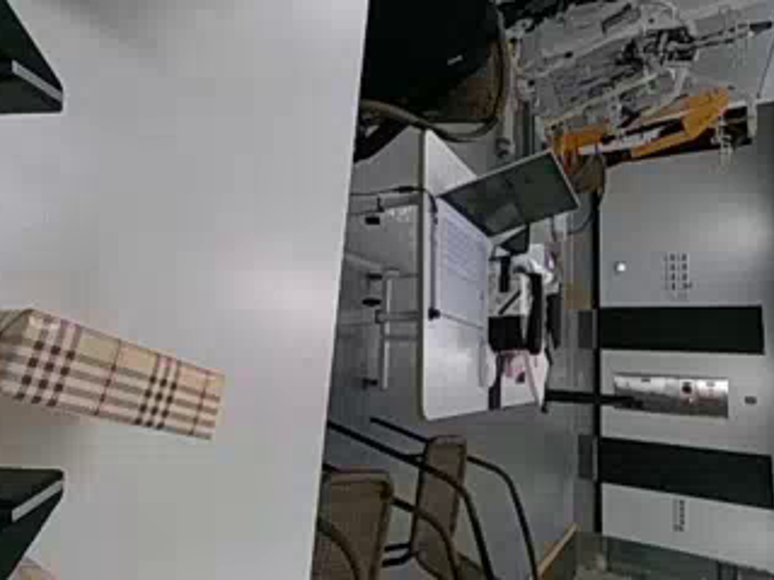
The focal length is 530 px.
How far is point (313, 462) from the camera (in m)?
0.504
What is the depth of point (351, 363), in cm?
230.8
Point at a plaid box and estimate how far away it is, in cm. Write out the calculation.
Location: (18, 354)
Edge pixels: (51, 405), (68, 322)
Apparent size = √((68 - 51)² + (405 - 322)²) = 85 px
Actual size ≈ 2.9 cm
Depth = focal length × actual size / apparent size = 530 × 2.9 / 85 = 18.1 cm
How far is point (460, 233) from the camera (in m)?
1.189
